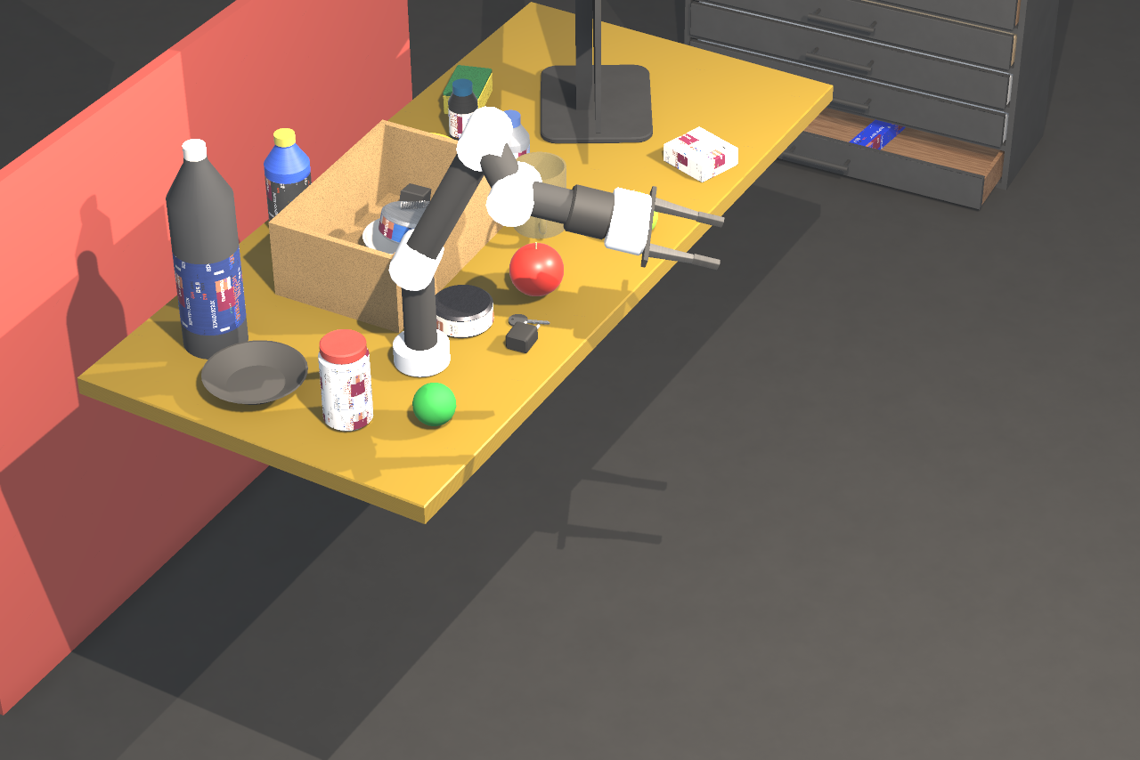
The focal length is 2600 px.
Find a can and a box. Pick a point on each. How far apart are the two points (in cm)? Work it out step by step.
Can: at (463, 311), depth ≈ 351.2 cm
Box: at (700, 154), depth ≈ 383.3 cm
Gap across the image ≈ 41.3 cm
Depth gap = 383.3 - 351.2 = 32.1 cm
Distance = √(gap across the image² + depth gap²) = √(41.3² + 32.1²) = 52.3 cm
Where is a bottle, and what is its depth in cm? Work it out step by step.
Location: (206, 255)
Edge pixels: (172, 252), (238, 244)
Apparent span = √((238 - 172)² + (252 - 244)²) = 66 px
Actual span ≈ 8.7 cm
Depth = focal length · actual span / apparent span = 2600 · 8.7 / 66 = 342.7 cm
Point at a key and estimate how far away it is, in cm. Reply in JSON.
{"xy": [524, 319], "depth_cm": 355.0}
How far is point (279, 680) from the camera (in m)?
4.059
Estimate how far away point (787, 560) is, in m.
4.276
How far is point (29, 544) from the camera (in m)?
3.926
